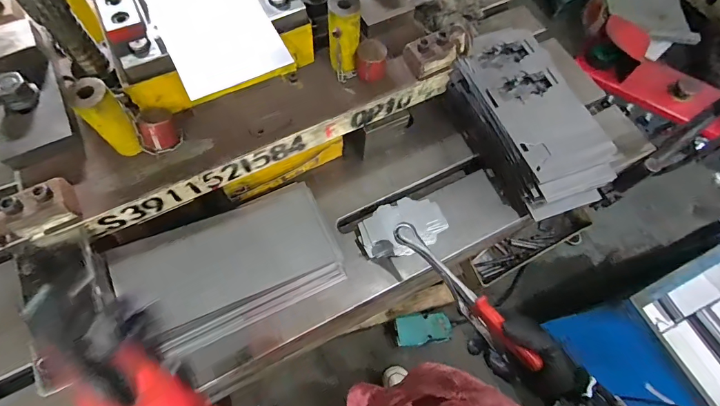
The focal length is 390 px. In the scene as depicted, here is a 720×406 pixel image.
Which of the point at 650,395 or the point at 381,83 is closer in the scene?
the point at 381,83

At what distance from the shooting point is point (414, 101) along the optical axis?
57.7 cm

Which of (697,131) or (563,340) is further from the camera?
(563,340)

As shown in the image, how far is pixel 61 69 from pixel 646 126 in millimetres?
1367

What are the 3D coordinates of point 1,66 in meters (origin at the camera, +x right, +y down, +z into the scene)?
(-0.442, -0.167, 0.477)

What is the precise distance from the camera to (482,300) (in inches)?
17.02

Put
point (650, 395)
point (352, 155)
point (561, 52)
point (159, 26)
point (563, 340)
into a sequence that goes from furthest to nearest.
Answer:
point (563, 340), point (650, 395), point (561, 52), point (352, 155), point (159, 26)

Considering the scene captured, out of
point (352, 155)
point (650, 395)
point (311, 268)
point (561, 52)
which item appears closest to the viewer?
point (311, 268)

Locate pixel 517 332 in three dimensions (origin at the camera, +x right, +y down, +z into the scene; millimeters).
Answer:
(593, 487, 1442)

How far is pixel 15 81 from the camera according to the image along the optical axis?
46.2cm

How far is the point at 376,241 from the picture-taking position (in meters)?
0.560

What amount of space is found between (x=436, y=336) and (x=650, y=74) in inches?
40.16

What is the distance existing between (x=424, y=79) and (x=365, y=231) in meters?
0.231

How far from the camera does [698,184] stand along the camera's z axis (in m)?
1.234

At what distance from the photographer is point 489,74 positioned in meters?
0.609

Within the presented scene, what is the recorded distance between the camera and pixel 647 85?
43.72 inches

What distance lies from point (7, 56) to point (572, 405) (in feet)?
2.496

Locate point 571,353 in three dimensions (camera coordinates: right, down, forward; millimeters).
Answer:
(652, 463, 1181)

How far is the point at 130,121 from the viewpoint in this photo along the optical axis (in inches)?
17.42

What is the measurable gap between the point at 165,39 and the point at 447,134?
1.466 feet

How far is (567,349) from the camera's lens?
1191 mm

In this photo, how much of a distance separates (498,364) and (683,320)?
3.808 ft

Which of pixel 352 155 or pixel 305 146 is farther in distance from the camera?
pixel 352 155
